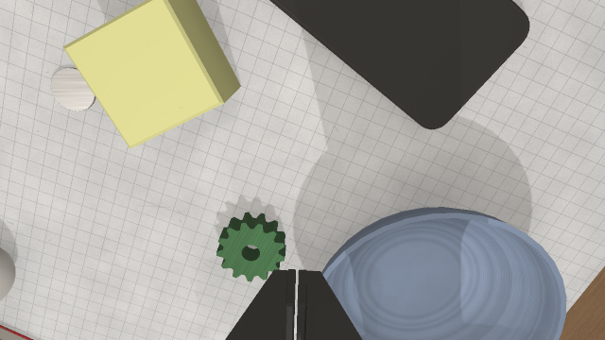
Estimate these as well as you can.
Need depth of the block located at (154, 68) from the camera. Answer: The depth is 0.169 m.
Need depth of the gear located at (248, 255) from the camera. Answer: The depth is 0.251 m.
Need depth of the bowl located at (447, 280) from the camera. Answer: The depth is 0.261 m.
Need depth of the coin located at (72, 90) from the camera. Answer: The depth is 0.221 m.
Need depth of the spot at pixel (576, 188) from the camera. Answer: The depth is 0.241 m.
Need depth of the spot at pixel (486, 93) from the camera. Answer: The depth is 0.221 m.
